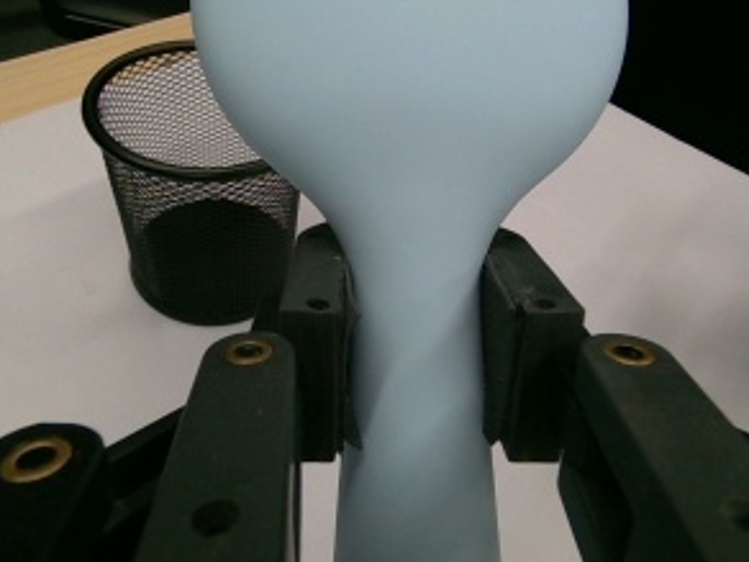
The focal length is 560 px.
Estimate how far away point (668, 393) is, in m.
0.066
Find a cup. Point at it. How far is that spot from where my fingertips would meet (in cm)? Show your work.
Where the fingertips would meet: at (419, 279), depth ≈ 11.2 cm
Cup: at (203, 201), depth ≈ 20.7 cm
Forward = object depth − fingertip depth = 20.7 − 11.2 = 9.5 cm
Right of the fingertips ≈ -7.1 cm
Down from the fingertips ≈ -2.7 cm
Total distance = √(forward² + right² + down²) = √(9.5² + (-7.1)² + (-2.7)²) = 12.2 cm
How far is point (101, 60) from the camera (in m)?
0.430
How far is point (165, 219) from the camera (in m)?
0.215
